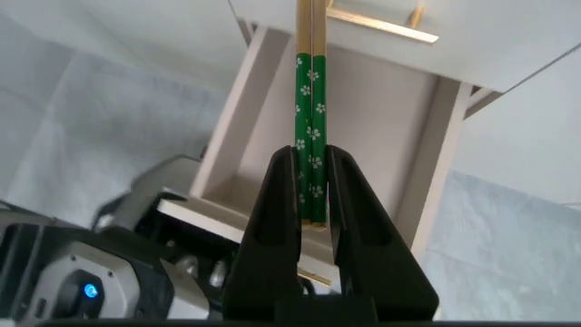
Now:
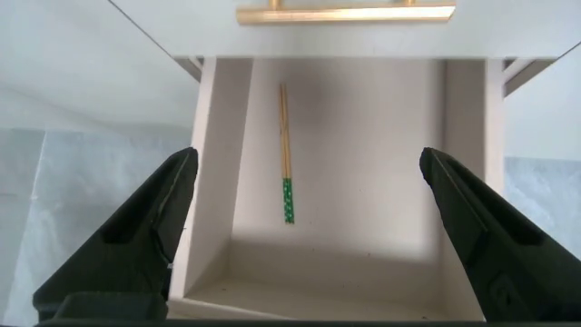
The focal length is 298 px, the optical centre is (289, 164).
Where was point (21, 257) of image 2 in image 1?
[26, 160]
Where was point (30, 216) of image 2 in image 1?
[44, 125]
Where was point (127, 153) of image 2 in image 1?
[148, 91]
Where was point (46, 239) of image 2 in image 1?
[53, 150]
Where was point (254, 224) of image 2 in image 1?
[257, 169]
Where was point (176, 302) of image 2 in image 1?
[194, 199]
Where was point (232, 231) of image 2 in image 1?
[239, 168]
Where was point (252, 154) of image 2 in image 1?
[269, 114]
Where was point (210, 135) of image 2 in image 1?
[246, 86]
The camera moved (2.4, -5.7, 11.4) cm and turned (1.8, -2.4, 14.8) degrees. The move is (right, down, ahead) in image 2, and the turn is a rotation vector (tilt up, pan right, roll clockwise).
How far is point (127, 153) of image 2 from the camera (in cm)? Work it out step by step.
In image 1: (148, 91)
Lens distortion: small
Corrected for the turn = (148, 91) rotated by (-1.8, 2.4, -14.8) degrees = (151, 138)
Disparity in x = 151 - 127 = 24 px
Pixels from centre = 151 - 289 = -138 px
Depth = (focal length * move right - pixels from centre * move ahead) / disparity = (298 * 2.4 - (-138) * 11.4) / 24 = (715.2 - (-1573.2)) / 24 = 2288.4 / 24 = 95.4 cm
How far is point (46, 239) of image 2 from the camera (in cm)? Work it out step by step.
In image 1: (53, 150)
Lens distortion: small
Corrected for the turn = (53, 150) rotated by (-1.8, 2.4, -14.8) degrees = (77, 217)
Disparity in x = 77 - 46 = 31 px
Pixels from centre = 77 - 289 = -212 px
Depth = (focal length * move right - pixels from centre * move ahead) / disparity = (298 * 2.4 - (-212) * 11.4) / 31 = (715.2 - (-2416.8)) / 31 = 3132 / 31 = 101.0 cm
